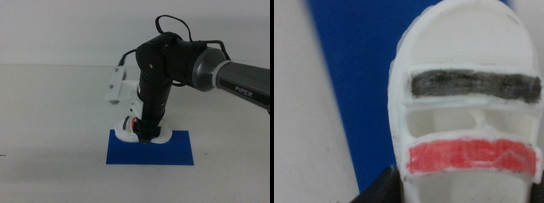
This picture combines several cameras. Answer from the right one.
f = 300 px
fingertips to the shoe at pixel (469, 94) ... 0.048 metres.
